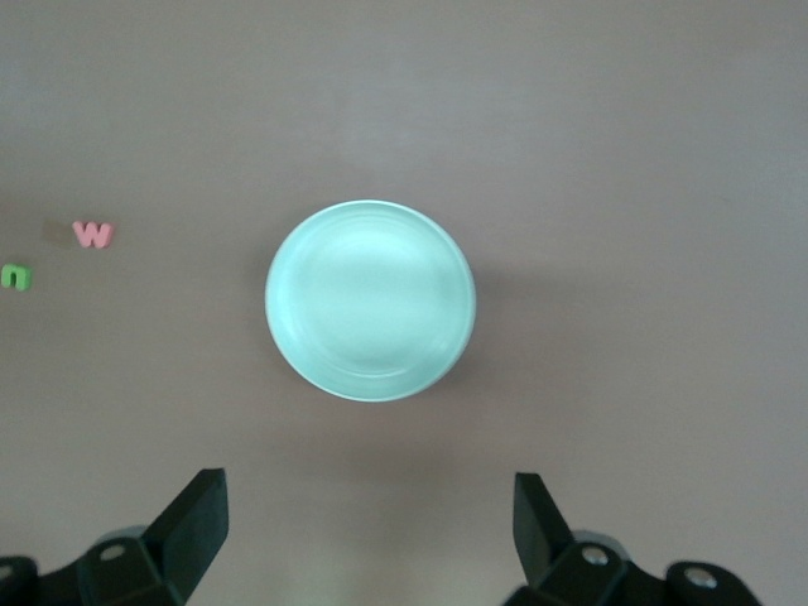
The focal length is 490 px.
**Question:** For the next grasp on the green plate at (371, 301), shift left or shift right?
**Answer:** Left.

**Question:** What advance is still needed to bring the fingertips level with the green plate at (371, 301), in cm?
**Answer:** 32.8 cm.

